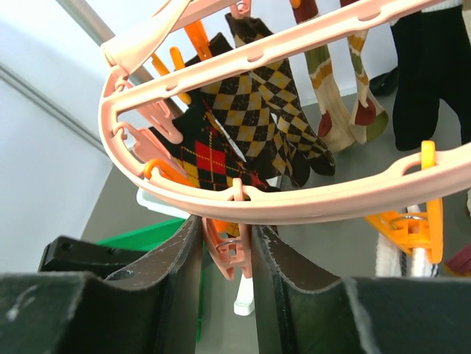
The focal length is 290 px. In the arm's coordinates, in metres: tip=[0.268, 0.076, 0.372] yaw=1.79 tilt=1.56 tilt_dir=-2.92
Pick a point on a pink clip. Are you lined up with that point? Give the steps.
Pink clip: at (219, 247)
Where the gripper would land, going straight down: (228, 218)
Offset right in the image ≈ -0.011 m
Offset up in the image ≈ -0.009 m
Image right, in the arm's axes = (cos(yaw), sin(yaw)) = (cos(1.79), sin(1.79)) = (-0.217, 0.976)
Image up, in the arm's axes = (-sin(yaw), cos(yaw)) = (-0.976, -0.217)
Move = offset right × image right + offset up × image up = -0.011 × (-0.217, 0.976) + (-0.009) × (-0.976, -0.217) = (0.011, -0.009) m
New position = tip + move = (0.268, 0.076) + (0.011, -0.009) = (0.279, 0.067) m
Length of the move = √(0.011² + (-0.009)²) = 0.014 m
Lined up (within 0.02 m)? 0.014 < 0.02, so yes
